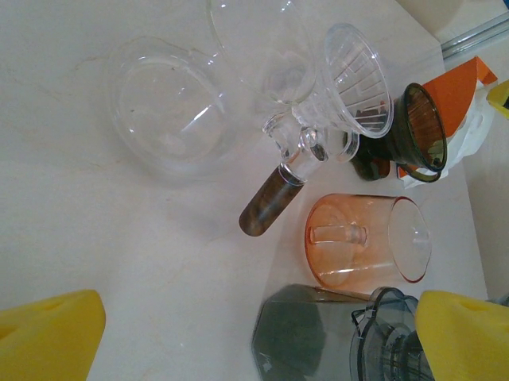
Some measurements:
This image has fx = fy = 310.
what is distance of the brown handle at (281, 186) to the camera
189 mm

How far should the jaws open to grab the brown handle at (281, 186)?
21 mm

